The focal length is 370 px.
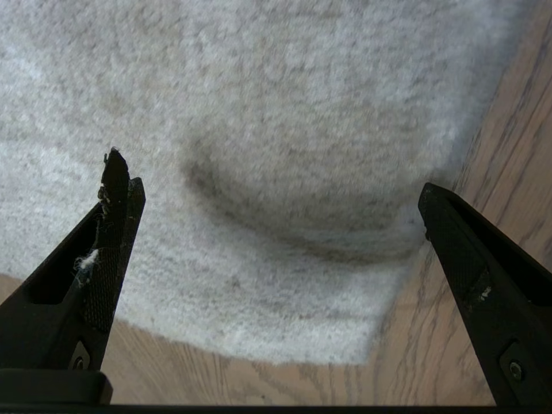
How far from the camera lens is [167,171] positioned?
0.542ft

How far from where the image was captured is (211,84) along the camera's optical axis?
0.438 ft

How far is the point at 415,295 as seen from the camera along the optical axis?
0.199 metres

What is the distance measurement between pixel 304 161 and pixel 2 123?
13.4 centimetres

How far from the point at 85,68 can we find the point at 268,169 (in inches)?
3.10

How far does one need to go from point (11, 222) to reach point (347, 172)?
0.192 metres

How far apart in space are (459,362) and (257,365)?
0.144 meters

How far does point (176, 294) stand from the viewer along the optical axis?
233mm

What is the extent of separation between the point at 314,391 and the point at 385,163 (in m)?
0.227

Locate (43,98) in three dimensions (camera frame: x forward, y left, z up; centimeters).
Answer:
(14.7, 9.4, 4.4)

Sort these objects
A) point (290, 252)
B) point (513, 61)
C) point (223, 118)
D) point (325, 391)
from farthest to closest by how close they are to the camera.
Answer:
point (325, 391) > point (290, 252) > point (223, 118) > point (513, 61)

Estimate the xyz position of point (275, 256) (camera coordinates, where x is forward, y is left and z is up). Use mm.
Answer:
(198, 0, -26)

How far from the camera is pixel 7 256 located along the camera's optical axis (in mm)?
234

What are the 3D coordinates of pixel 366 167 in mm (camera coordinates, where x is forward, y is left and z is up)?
(147, -35, 15)

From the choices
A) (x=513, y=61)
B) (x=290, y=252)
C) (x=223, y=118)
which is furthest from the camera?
(x=290, y=252)

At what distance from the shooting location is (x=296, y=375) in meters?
0.290

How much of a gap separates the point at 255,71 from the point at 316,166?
0.044m

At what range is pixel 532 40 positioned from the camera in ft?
0.358

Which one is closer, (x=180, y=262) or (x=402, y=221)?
(x=402, y=221)

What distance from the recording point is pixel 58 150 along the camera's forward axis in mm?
166

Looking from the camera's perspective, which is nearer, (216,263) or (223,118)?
(223,118)

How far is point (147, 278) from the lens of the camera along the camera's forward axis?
226mm

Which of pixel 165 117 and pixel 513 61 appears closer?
pixel 513 61
